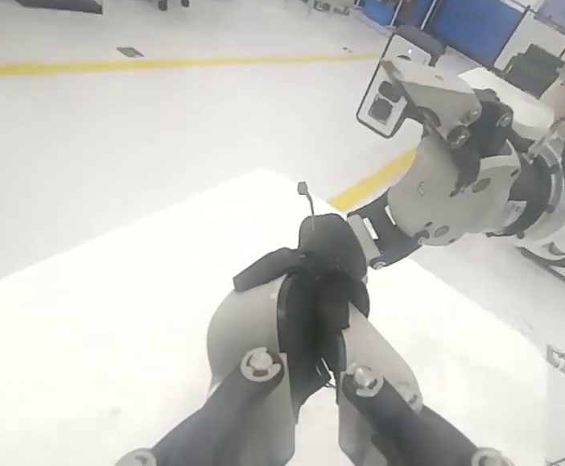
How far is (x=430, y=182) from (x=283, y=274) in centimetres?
12.8

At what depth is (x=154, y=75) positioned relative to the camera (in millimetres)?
2324

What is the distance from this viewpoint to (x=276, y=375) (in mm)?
86

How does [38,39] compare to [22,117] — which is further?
[38,39]

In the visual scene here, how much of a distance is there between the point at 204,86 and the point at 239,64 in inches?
23.07

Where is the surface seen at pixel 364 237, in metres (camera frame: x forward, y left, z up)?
(0.236, -0.056, -0.006)

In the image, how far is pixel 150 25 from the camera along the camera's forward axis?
2.890 m

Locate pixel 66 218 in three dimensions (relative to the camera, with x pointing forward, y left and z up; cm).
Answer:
(130.5, 70.4, 2.6)

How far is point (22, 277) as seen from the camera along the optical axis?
39.3cm

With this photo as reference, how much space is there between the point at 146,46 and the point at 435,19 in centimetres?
488.5

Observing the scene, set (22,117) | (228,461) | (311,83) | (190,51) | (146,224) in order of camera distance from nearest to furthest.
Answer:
(228,461), (146,224), (22,117), (190,51), (311,83)

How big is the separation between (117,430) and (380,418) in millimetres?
308

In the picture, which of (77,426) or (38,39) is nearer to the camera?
(77,426)

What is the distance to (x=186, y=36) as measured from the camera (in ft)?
9.774

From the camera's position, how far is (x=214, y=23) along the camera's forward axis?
340.2 cm

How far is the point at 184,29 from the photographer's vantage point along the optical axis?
3050mm

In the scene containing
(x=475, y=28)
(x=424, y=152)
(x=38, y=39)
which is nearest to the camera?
(x=424, y=152)

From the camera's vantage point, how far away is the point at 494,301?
1730mm

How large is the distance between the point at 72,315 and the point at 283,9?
16.378ft

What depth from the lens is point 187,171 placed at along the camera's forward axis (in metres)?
1.707

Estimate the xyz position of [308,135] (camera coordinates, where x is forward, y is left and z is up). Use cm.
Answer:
(240.6, -19.2, 58.7)

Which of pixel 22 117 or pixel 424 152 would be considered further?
pixel 22 117

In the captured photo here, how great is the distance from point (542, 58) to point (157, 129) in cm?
265.4
